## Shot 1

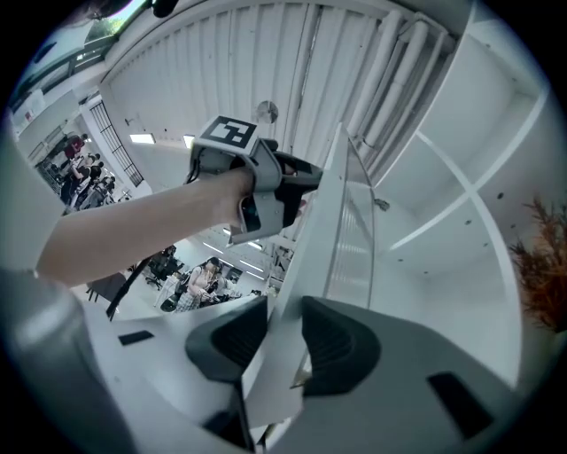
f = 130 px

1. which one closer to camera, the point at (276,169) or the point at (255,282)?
The point at (276,169).
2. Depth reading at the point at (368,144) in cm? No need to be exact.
80 cm.
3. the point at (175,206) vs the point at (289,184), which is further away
The point at (289,184).
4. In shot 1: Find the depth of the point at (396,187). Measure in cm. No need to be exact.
42 cm.
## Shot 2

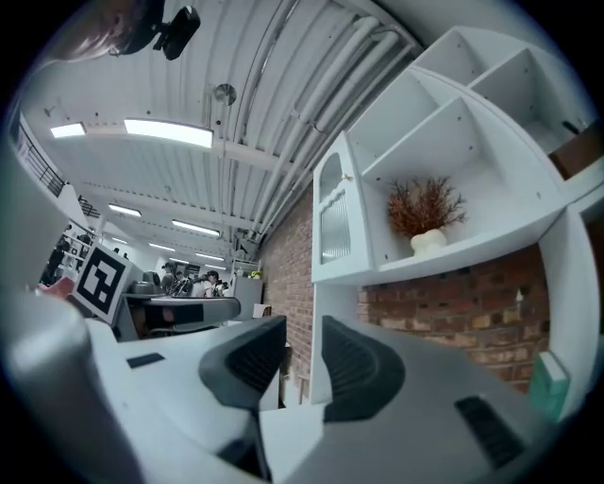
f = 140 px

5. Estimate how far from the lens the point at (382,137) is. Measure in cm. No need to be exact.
54 cm.
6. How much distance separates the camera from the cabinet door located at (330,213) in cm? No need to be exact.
56 cm.
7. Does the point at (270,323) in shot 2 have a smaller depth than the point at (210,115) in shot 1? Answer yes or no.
Yes.
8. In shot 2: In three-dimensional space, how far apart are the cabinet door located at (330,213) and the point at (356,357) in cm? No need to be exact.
54 cm.
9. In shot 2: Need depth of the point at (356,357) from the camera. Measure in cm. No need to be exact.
6 cm.
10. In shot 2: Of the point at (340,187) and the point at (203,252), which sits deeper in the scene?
The point at (203,252).
